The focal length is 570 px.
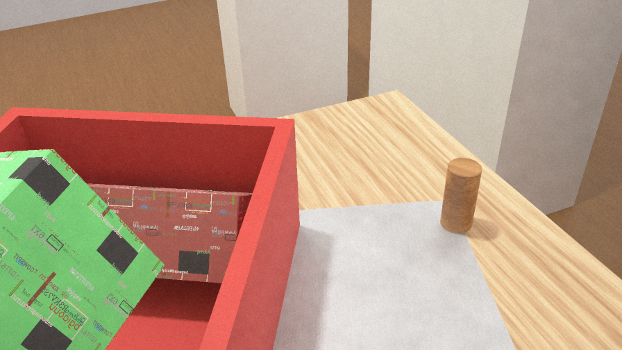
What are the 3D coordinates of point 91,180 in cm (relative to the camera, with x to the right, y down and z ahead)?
(-20.7, 0.5, 54.3)

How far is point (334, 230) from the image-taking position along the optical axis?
0.554 meters

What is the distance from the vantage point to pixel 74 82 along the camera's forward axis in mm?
2595

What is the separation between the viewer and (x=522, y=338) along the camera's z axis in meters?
0.447

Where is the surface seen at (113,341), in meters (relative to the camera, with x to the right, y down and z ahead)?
(-0.155, 0.131, 0.451)

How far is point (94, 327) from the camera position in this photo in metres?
0.284

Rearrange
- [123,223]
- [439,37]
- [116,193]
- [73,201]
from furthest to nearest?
[439,37] → [116,193] → [123,223] → [73,201]

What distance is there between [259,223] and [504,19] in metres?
1.178

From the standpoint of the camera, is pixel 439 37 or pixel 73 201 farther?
pixel 439 37

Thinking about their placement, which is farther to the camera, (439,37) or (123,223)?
(439,37)

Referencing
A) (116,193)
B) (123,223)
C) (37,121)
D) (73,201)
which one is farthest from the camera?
(37,121)

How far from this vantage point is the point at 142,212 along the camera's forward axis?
17.80 inches

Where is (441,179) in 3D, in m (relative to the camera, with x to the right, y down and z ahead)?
(0.141, 0.005, 0.617)

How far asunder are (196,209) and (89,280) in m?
0.168

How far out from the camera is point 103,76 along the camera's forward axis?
2645mm

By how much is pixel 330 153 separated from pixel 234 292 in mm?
349

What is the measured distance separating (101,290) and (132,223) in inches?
6.73

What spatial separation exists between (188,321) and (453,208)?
0.256 metres

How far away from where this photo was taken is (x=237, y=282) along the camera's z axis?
33.9cm

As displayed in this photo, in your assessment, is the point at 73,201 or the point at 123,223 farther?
the point at 123,223

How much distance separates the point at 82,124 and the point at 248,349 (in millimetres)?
268

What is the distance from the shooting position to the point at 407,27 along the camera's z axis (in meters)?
1.796

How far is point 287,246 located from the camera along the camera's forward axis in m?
0.492
